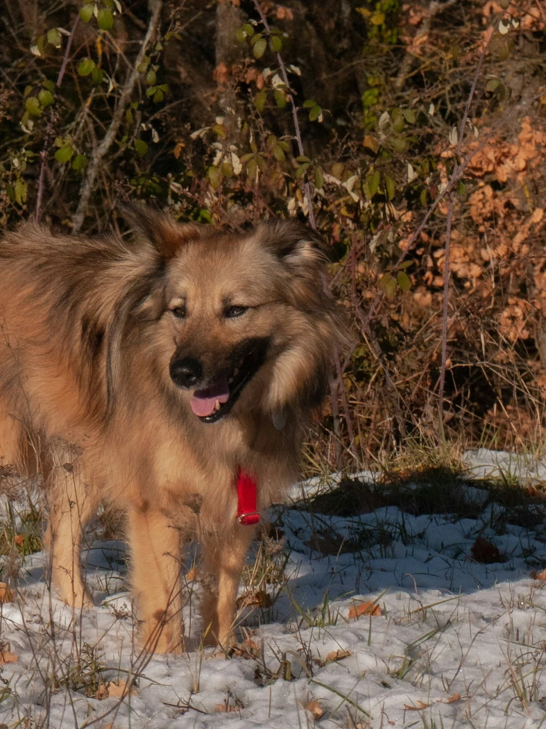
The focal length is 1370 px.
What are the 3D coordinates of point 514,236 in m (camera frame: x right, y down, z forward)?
(1.58, -0.84, 9.17)

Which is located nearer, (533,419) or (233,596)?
(233,596)

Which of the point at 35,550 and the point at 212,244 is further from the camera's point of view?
the point at 35,550

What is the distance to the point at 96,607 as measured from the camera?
4.74 meters

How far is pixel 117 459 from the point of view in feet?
15.5

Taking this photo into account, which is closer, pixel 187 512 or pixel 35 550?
pixel 187 512

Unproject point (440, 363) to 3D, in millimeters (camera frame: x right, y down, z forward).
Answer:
(1001, -6, 8359)

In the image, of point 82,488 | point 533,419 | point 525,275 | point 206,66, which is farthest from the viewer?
point 206,66

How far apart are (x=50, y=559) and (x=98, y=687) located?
91 centimetres

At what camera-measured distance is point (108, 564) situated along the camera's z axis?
5391mm

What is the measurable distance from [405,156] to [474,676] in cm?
572

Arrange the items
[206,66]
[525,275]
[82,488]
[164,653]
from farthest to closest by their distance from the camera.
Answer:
[206,66] > [525,275] > [82,488] > [164,653]

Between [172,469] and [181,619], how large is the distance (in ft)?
1.72

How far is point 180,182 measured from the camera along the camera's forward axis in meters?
9.42

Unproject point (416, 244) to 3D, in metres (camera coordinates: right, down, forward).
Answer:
(1.02, -0.86, 9.89)

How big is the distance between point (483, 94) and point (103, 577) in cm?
680

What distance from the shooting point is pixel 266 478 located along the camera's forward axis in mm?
4611

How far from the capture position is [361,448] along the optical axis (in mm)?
7994

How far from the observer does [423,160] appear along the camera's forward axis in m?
8.93

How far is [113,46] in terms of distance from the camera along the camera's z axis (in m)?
8.71

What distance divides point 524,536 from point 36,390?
6.58ft

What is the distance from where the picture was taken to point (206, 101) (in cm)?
1262

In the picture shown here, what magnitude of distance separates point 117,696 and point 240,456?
112cm
